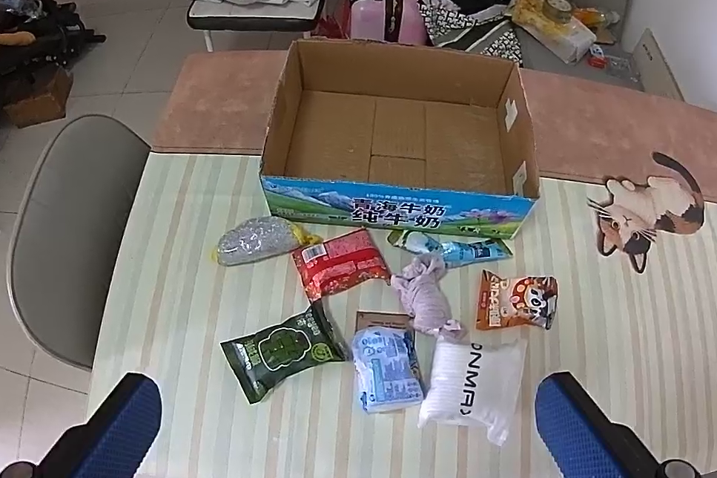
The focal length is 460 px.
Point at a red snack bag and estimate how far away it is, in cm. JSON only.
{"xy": [345, 261], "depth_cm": 55.7}
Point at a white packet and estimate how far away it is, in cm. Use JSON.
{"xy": [474, 378], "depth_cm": 47.1}
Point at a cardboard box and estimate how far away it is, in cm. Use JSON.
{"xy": [391, 137], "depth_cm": 66.7}
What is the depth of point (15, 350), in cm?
120.2
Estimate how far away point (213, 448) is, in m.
0.486
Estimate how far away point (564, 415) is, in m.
0.096
